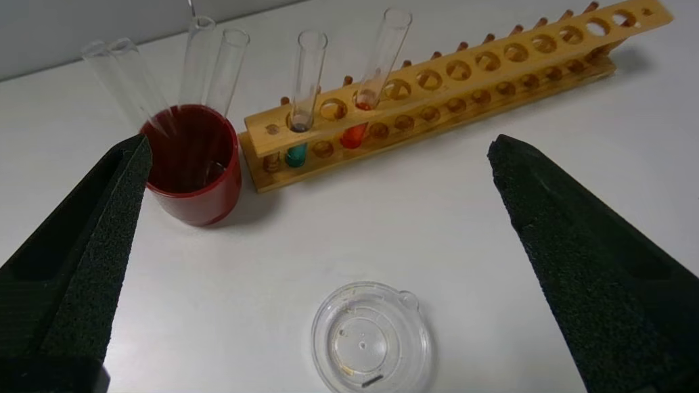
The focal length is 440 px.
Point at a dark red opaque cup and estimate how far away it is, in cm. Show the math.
Position in the image: (203, 143)
Edges: (185, 104), (199, 225)
Span in pixels = √((199 - 185)² + (225 - 104)²) = 122 px
Real span ≈ 10.6 cm
Depth = focal length × real span / span in pixels = 440 × 10.6 / 122 = 38.2 cm
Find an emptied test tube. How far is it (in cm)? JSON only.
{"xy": [395, 24], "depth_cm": 28.1}
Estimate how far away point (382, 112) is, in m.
0.357
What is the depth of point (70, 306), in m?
0.075
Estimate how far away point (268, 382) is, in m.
0.350
